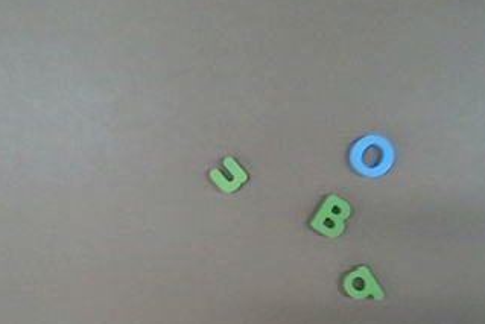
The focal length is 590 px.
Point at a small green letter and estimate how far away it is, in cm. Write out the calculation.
Position in the image: (329, 221)
Edge pixels: (323, 235), (341, 198)
Apparent size = √((341 - 323)² + (235 - 198)²) = 41 px
True size ≈ 3.3 cm
Depth = focal length × true size / apparent size = 590 × 3.3 / 41 = 47.5 cm
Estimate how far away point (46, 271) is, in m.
0.505
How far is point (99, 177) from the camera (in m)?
0.492
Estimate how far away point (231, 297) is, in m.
0.501
